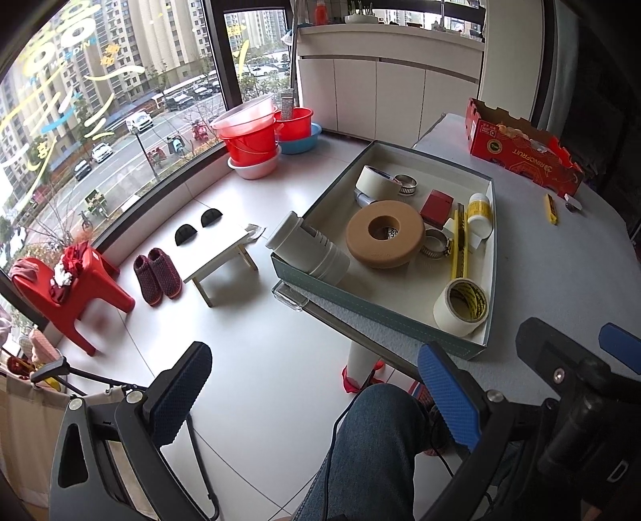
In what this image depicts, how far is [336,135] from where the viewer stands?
5.170ft

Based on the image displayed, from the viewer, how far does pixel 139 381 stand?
694mm

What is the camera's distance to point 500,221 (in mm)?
281

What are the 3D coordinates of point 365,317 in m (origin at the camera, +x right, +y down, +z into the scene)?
(0.046, 0.039, 0.215)

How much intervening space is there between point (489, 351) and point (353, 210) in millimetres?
226

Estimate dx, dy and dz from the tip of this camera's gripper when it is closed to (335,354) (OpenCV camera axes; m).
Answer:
(0.064, 0.214, 0.599)

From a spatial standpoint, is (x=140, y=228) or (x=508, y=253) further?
(x=140, y=228)

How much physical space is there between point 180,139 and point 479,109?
144.9 cm

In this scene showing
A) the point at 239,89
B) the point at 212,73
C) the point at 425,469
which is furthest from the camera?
the point at 239,89

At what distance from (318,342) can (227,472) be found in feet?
1.730

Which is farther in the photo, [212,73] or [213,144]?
[213,144]

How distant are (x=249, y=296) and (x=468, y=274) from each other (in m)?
0.766

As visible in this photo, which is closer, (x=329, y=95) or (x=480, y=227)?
(x=480, y=227)

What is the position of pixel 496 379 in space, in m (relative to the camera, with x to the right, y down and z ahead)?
(0.169, 0.098, 0.167)

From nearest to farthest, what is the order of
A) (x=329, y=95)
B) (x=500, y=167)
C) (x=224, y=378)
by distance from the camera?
(x=500, y=167), (x=224, y=378), (x=329, y=95)

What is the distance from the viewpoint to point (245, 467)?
0.540m

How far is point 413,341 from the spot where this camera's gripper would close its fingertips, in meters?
0.116

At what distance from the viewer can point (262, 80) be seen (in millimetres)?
1233

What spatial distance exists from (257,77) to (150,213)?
1084mm

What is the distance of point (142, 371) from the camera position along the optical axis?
28.31 inches

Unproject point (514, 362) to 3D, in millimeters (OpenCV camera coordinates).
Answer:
(198, 88, 172)

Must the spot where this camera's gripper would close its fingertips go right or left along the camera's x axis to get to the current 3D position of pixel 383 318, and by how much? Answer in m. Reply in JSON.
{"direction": "right", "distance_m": 0.058}

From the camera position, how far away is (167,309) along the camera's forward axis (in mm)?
870

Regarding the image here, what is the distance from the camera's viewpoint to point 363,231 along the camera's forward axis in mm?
246

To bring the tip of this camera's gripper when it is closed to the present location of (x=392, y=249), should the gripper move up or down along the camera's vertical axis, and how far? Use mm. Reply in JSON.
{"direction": "up", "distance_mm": 57}

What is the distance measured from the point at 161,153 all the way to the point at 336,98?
112.0 centimetres

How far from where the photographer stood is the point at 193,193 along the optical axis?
4.253ft
